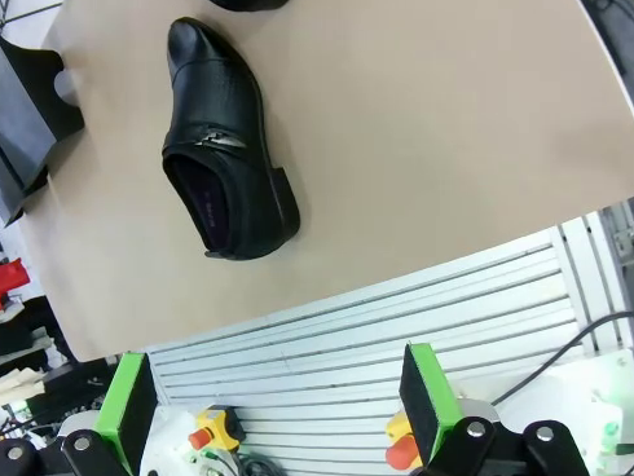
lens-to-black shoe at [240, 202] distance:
430 millimeters
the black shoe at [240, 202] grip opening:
103 millimeters
